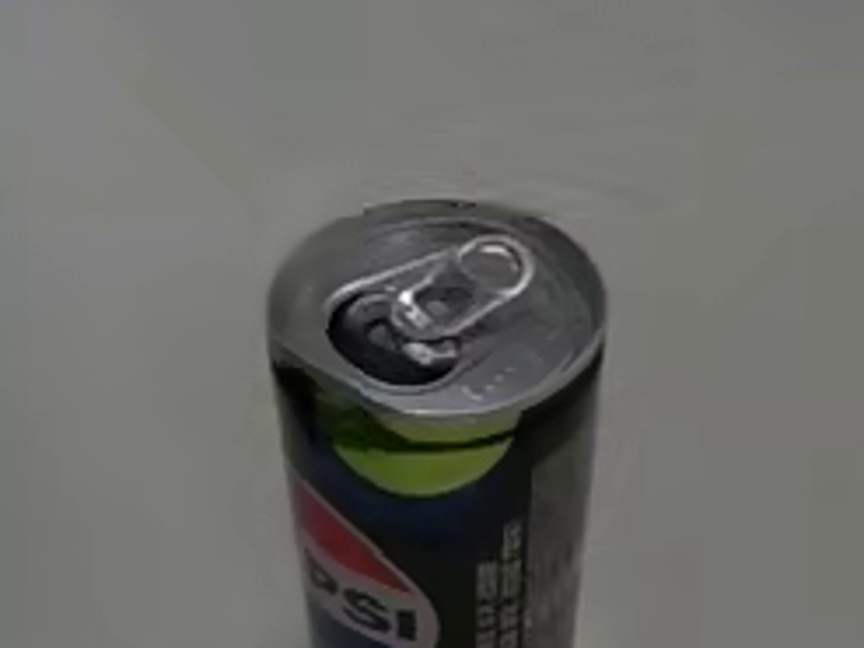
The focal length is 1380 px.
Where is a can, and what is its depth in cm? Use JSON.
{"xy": [435, 408], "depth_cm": 19.5}
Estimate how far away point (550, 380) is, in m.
0.198
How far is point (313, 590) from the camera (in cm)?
23.9
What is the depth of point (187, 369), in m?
0.347
